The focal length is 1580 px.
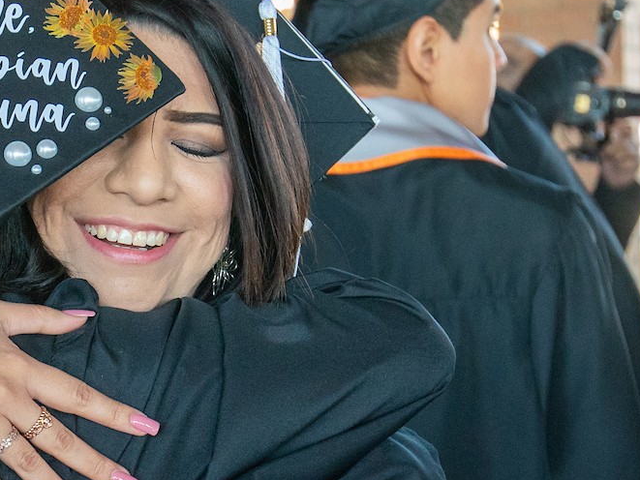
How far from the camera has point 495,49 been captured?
336cm

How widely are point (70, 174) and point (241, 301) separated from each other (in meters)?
0.21

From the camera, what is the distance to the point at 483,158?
3.00 m

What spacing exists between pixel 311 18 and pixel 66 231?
65.8 inches

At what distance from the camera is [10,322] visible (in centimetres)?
137

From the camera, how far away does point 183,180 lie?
1.56m

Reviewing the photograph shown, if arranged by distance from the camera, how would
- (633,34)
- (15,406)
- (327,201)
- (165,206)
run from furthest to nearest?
(633,34) > (327,201) > (165,206) > (15,406)

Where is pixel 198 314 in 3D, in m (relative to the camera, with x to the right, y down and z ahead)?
(-0.11, 0.07, 1.44)

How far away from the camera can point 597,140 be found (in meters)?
4.90

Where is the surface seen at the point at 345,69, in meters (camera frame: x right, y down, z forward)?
(0.05, -0.34, 3.18)

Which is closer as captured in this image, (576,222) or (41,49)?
(41,49)

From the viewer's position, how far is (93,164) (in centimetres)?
154

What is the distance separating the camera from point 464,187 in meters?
2.94

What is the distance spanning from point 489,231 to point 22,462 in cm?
171

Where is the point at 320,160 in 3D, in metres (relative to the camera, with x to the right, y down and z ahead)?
(0.00, -0.10, 1.94)

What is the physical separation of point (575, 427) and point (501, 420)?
0.43 ft

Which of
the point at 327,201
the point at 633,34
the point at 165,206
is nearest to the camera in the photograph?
the point at 165,206

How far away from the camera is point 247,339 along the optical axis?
1.40 metres

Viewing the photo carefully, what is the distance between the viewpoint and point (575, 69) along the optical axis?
498 cm

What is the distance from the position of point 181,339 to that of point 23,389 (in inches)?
6.3

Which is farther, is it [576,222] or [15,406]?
[576,222]

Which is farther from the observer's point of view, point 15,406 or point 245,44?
point 245,44

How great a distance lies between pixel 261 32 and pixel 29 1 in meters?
0.44
